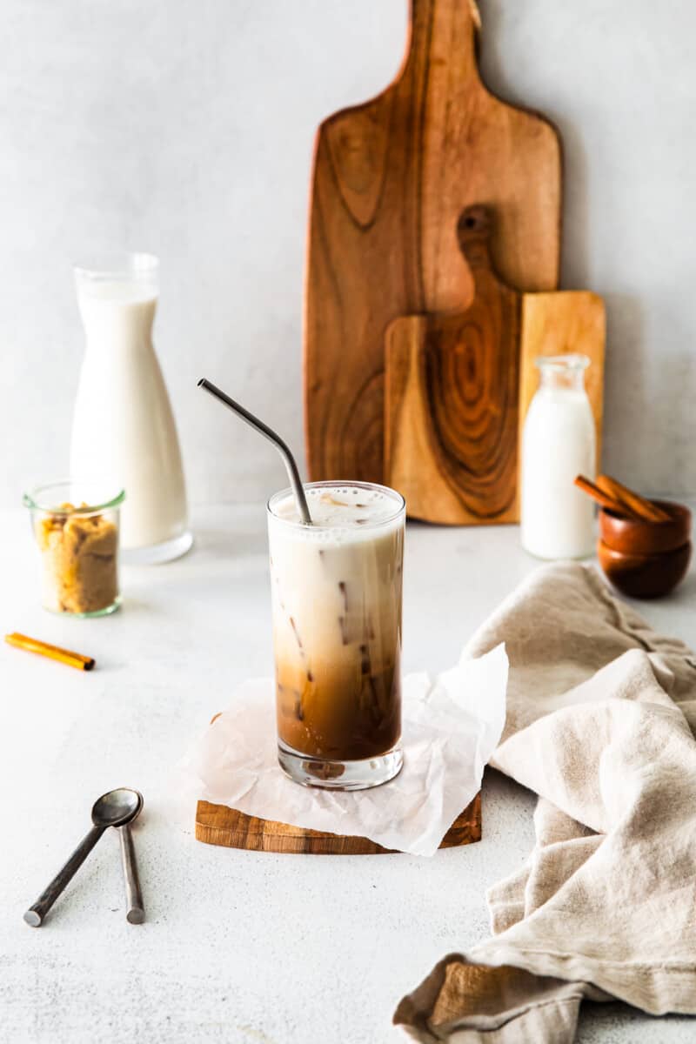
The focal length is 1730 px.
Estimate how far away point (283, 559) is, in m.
0.902
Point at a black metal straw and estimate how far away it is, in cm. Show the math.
Position in the image: (271, 438)
Endpoints: (204, 377), (311, 523)
Size in pixels = sqrt((311 - 204)**2 + (523 - 377)**2) = 181 px
True size ~ 9.3 cm
Distance = focal length * true size / size in pixels = 1730 * 9.3 / 181 = 88.9 cm
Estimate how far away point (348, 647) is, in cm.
90.4
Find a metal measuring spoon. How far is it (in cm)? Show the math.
Position in the image: (101, 820)
Endpoints: (27, 923), (130, 789)
Size in pixels = sqrt((130 - 27)**2 + (923 - 789)**2) = 169 px
True size ~ 8.8 cm
Distance = focal length * true size / size in pixels = 1730 * 8.8 / 169 = 90.1 cm
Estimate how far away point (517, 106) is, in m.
1.255
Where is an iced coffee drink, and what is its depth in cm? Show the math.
Position in the image: (337, 632)
Endpoints: (335, 482), (339, 787)
Size in pixels = sqrt((339 - 335)**2 + (787 - 482)**2) = 305 px
True size ~ 16.0 cm
Distance = focal length * true size / size in pixels = 1730 * 16.0 / 305 = 90.8 cm
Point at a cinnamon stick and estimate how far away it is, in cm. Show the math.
Position in the image: (632, 500)
Endpoints: (597, 478), (668, 521)
Size in pixels = sqrt((668 - 597)**2 + (521 - 478)**2) = 83 px
True size ~ 5.7 cm
Distance = focal length * true size / size in pixels = 1730 * 5.7 / 83 = 118.8 cm
